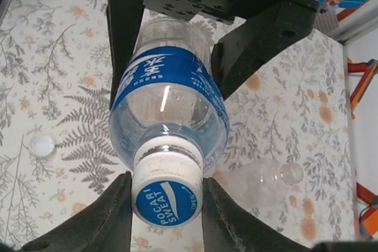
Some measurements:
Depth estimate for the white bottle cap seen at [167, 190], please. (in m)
That's 0.134 m.
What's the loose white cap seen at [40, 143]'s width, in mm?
Best guess: 30 mm.
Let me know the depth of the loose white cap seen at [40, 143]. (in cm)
Its depth is about 44.1 cm.
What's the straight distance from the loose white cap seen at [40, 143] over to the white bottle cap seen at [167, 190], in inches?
13.7 in or so.
